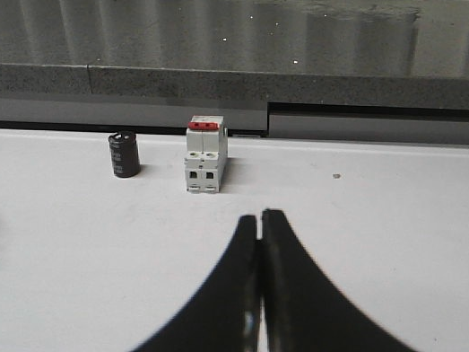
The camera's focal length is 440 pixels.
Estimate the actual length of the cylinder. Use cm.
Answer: 5.3 cm.
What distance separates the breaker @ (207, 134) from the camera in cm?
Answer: 46.4 cm.
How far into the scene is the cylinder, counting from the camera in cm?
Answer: 48.9 cm.
